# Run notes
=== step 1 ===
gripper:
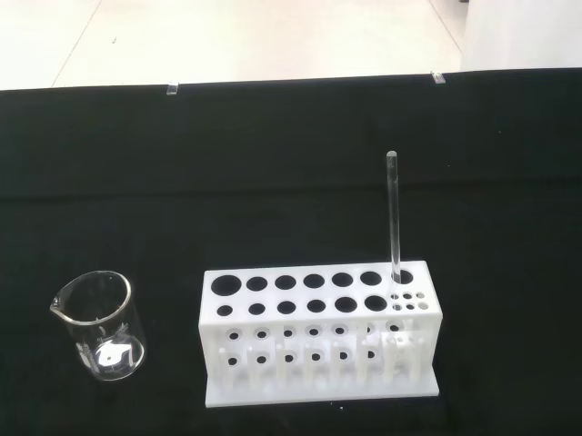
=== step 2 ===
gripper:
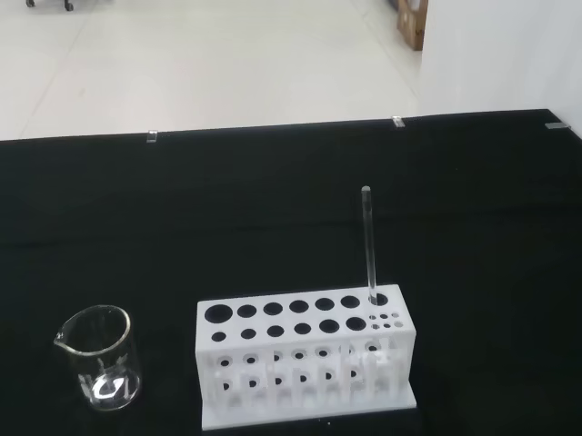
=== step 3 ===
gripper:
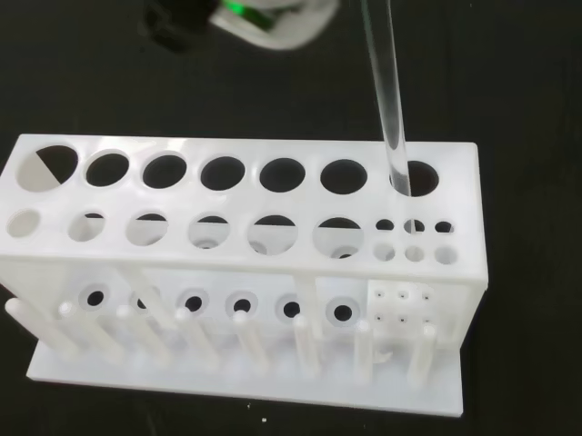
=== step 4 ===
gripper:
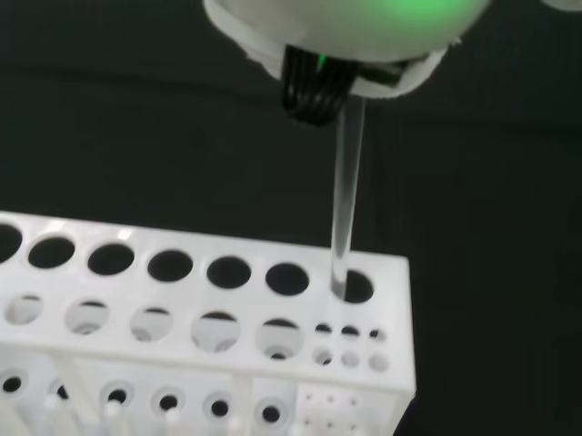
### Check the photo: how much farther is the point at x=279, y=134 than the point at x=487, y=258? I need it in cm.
7.4 centimetres.

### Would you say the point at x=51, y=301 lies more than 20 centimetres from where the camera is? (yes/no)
Yes.

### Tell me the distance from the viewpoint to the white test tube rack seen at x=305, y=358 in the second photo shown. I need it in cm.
59.2 centimetres.

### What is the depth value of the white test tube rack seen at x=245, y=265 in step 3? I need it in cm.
23.1 centimetres.

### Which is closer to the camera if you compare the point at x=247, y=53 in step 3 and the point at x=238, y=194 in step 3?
The point at x=238, y=194 in step 3.

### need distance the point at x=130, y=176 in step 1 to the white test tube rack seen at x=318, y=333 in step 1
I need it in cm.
43.8 centimetres.

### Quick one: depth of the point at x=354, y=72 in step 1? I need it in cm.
264.7 centimetres.

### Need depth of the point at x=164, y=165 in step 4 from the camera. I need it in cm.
43.6 centimetres.

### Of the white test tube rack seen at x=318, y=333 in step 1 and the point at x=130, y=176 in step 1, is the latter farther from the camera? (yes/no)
Yes.

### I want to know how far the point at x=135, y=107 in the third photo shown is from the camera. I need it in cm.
41.1 centimetres.

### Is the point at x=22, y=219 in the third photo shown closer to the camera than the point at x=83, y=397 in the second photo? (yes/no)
Yes.

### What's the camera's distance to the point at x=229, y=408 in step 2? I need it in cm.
59.5 centimetres.

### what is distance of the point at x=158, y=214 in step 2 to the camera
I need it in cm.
89.6 centimetres.

